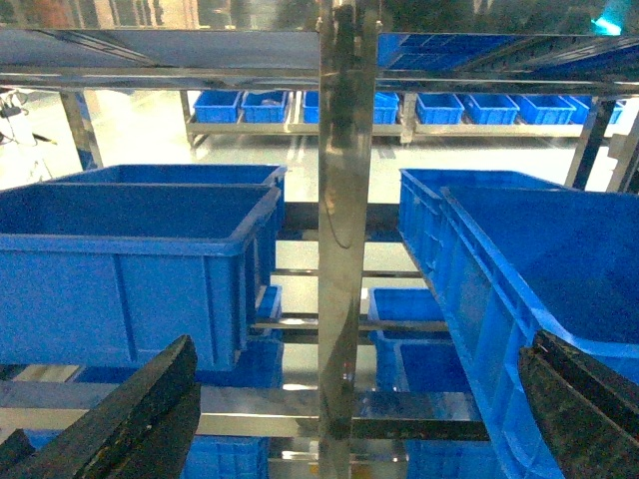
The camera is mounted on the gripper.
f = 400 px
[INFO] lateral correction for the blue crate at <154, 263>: Left by 19.9 cm.
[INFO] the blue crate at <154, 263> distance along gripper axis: 29.5 cm.
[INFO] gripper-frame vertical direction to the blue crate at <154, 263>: Down.
